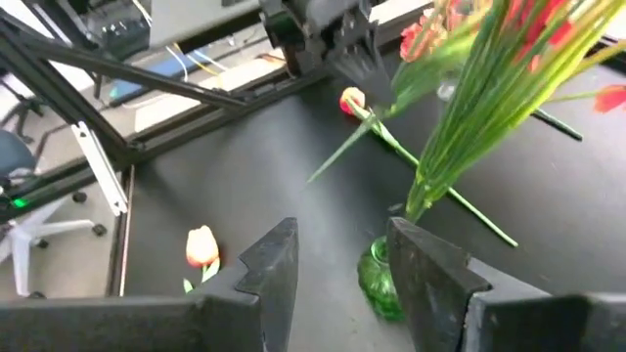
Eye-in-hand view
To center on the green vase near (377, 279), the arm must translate right.
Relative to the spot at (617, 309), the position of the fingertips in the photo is higher.
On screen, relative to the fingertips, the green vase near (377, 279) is lower.
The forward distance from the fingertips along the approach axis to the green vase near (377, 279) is 5.2 in.
